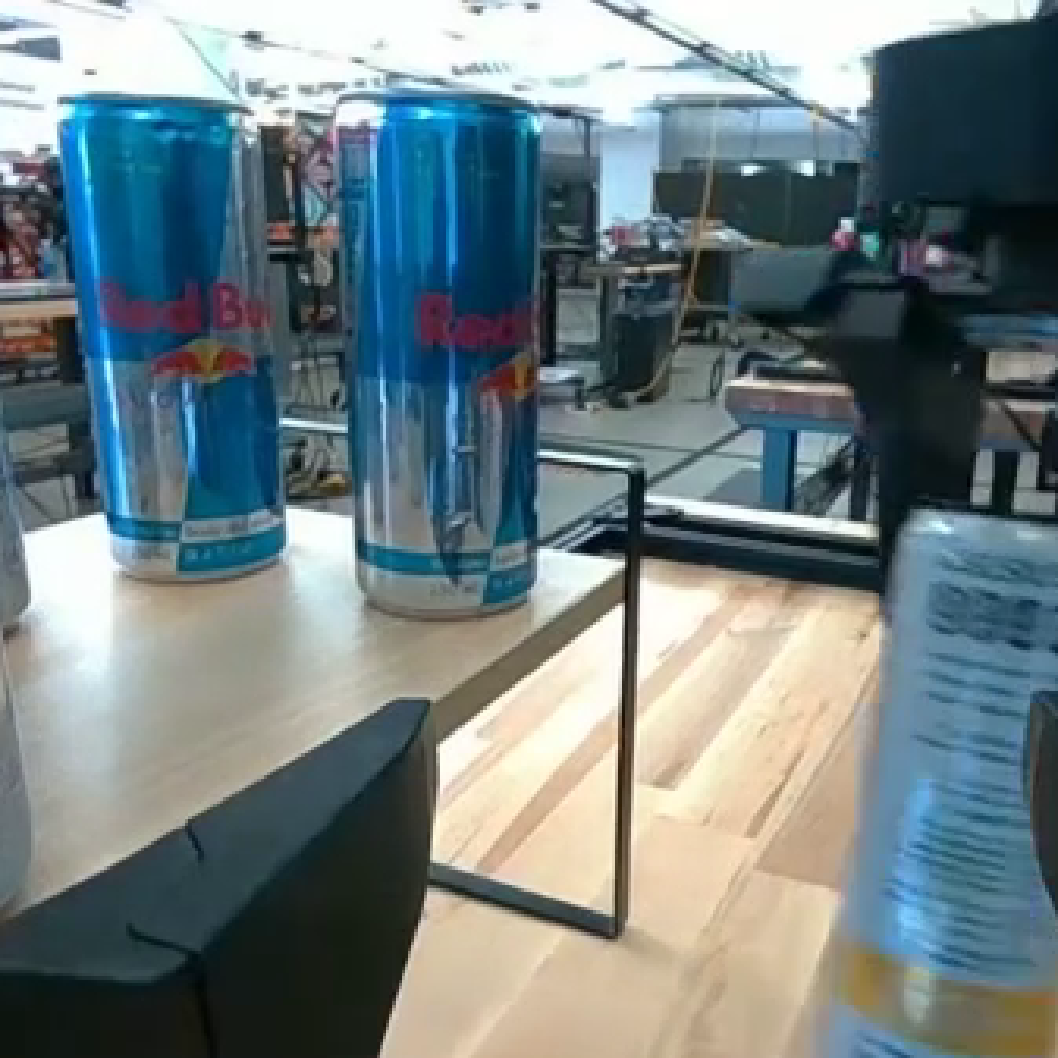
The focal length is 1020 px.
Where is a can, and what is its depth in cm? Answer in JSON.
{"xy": [164, 167], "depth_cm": 27.5}
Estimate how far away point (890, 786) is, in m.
0.245
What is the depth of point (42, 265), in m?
3.747
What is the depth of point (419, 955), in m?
0.375
